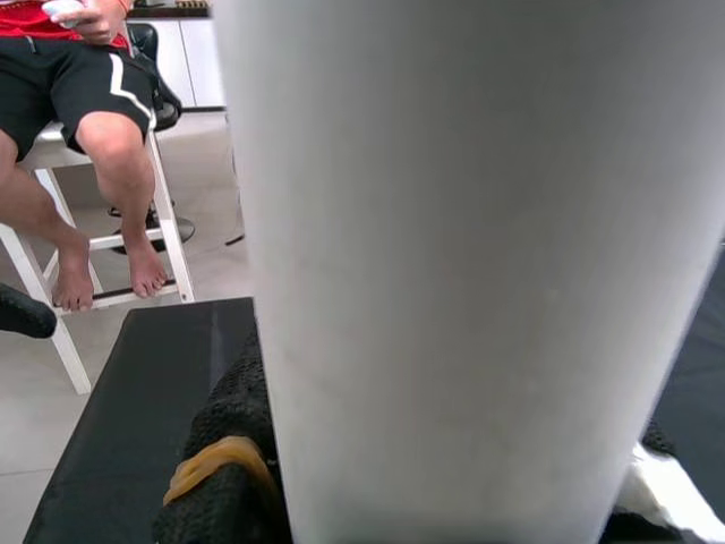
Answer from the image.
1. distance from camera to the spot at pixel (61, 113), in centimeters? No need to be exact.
about 90 centimeters
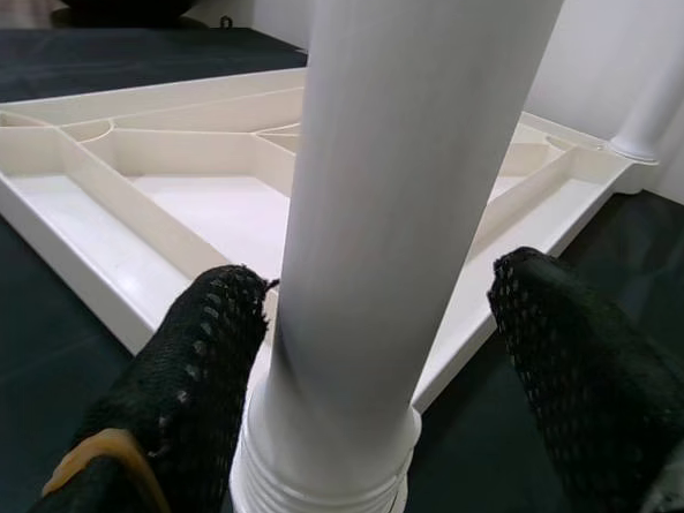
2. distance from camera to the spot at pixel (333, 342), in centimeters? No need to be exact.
about 9 centimeters
